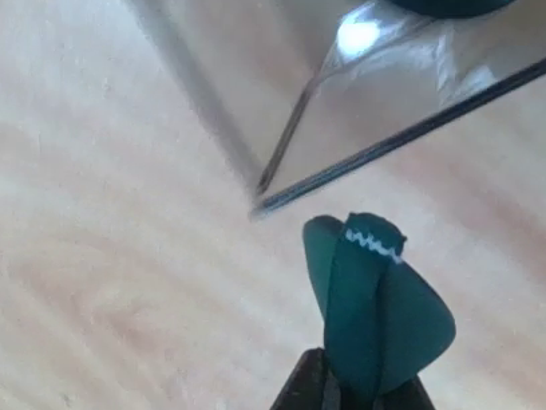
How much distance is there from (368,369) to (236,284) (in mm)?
127

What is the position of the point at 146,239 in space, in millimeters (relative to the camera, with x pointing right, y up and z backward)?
(-33, -10, -240)

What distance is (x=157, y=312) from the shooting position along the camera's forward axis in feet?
0.817

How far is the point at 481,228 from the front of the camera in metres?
0.220

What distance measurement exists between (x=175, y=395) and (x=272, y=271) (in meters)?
0.054

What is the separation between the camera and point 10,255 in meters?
0.250

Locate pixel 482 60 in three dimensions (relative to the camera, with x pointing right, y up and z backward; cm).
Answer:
(4.9, 3.3, -20.1)

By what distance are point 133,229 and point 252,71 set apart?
0.185 feet

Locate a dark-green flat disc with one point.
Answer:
(379, 303)

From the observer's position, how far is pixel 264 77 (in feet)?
0.708

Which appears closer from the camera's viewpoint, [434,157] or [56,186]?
[434,157]

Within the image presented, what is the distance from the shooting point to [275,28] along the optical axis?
8.29 inches

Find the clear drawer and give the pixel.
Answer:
(489, 62)

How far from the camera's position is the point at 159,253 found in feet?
0.791

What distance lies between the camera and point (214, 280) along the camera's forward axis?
0.792 ft

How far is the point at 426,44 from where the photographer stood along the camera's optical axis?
20.5cm

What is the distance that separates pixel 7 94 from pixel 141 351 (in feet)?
0.264

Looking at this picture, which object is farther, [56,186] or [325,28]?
[56,186]
